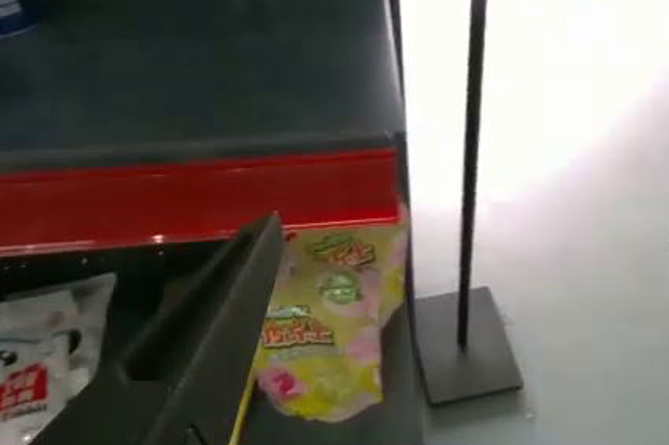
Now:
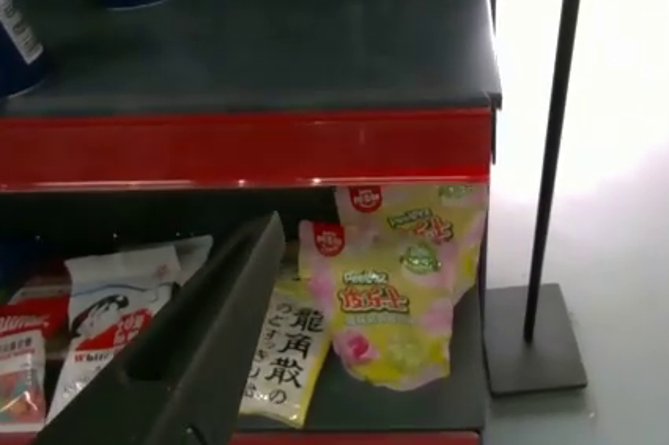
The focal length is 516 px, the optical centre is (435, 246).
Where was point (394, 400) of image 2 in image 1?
[327, 432]
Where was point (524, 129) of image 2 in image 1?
[444, 135]
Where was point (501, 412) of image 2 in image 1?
[440, 423]
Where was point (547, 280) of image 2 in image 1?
[476, 285]
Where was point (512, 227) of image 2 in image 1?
[437, 234]
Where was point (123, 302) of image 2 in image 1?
[11, 358]
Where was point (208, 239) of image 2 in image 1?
[110, 277]
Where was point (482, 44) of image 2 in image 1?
[384, 78]
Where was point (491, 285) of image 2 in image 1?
[420, 294]
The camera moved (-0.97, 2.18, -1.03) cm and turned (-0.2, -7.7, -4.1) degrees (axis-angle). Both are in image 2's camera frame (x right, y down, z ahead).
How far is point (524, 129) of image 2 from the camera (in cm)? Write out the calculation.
Same point in image 1: (444, 135)
Lens distortion: small
Corrected for the turn = (444, 135) rotated by (0.2, 7.7, 4.1) degrees = (522, 135)
Shift in y = 135 - 129 = 6 px, too small to triangulate
Depth by eye ≈ 170.8 cm
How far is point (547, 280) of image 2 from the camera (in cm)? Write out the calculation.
Same point in image 1: (476, 285)
Lens distortion: small
Corrected for the turn = (476, 285) rotated by (0.2, 7.7, 4.1) degrees = (544, 289)
Shift in y = 289 - 280 = 9 px, too small to triangulate
Depth by eye ≈ 129.8 cm
